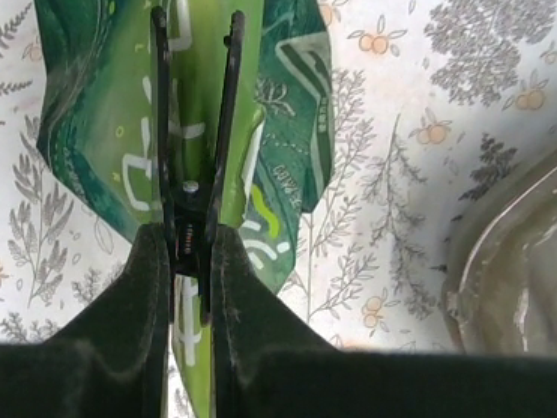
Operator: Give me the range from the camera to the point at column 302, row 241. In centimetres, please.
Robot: Depth: 35.0 cm.
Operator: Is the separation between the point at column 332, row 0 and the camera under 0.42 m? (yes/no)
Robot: yes
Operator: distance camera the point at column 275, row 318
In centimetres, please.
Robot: About 9.1 cm.
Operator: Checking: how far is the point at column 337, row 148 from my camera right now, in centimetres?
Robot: 34.3 cm.
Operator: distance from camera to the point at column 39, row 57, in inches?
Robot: Approximately 12.2 in.
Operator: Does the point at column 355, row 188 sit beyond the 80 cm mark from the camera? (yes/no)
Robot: no
